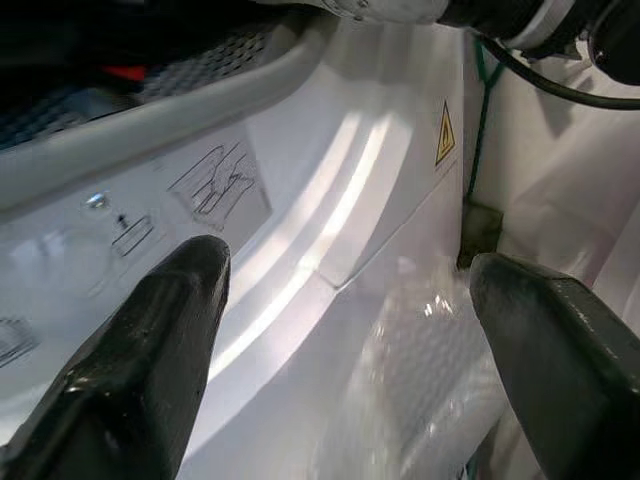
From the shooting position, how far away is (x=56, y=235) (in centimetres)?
14.5

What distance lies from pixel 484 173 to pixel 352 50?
11.48 inches

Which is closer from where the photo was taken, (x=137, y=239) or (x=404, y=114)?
(x=137, y=239)

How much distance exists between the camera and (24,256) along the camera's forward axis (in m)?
0.14

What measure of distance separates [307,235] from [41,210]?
116 mm

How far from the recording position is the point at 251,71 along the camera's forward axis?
0.19m

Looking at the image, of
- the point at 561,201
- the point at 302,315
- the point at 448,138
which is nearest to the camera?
the point at 302,315

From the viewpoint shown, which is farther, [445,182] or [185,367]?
[445,182]

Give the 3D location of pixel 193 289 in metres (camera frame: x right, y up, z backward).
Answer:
(-0.024, -0.010, -0.074)

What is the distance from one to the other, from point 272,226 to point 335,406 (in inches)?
3.75

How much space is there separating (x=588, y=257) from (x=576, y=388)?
1.232 ft

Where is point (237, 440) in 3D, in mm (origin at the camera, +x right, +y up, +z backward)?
(-36, -85, -168)

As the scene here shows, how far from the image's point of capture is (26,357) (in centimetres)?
14.2

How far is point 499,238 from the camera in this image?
0.48 meters

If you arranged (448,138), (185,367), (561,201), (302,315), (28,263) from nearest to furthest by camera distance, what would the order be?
1. (185,367)
2. (28,263)
3. (302,315)
4. (448,138)
5. (561,201)

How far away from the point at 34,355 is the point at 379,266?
0.16 meters

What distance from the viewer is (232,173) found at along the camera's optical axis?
192 millimetres

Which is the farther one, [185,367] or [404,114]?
[404,114]

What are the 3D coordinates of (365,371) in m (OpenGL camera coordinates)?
(0.022, -0.071, -0.214)

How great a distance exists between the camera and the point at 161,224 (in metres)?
0.17

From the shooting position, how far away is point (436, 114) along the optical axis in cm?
26.7

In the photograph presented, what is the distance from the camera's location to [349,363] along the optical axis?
0.21 meters

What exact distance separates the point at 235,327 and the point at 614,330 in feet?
0.49
